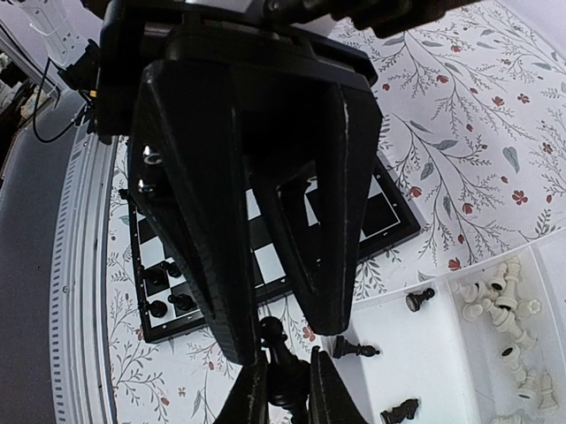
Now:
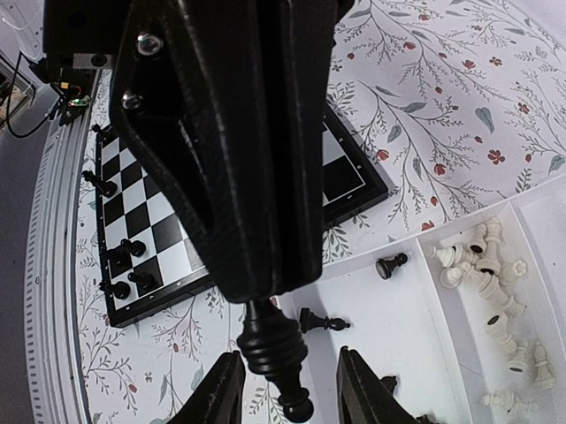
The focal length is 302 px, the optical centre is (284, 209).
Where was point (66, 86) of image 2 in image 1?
[95, 94]
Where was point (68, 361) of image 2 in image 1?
[96, 371]
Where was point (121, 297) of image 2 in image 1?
[158, 315]
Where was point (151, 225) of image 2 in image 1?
hidden
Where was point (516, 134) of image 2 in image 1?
[540, 175]
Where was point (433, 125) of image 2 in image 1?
[463, 164]
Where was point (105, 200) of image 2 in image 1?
[140, 217]
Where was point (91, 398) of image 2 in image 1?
[120, 408]
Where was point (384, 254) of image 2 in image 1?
[413, 290]
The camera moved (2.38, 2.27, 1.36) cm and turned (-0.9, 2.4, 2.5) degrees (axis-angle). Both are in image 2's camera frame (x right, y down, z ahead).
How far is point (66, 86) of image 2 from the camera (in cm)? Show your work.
Match in image 1: (95, 94)
Lens distortion: too large to triangulate
Estimated depth ≈ 42.0 cm
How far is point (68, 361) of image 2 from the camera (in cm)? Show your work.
Match in image 1: (96, 371)
Lens distortion: too large to triangulate
Estimated depth ≈ 25.9 cm
